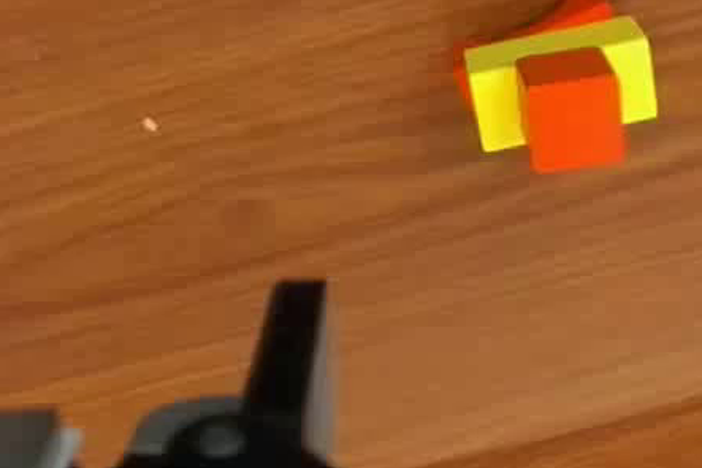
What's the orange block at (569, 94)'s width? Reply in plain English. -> 3.0 cm or so.
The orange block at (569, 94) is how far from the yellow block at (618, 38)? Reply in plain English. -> Just about 3.9 cm.
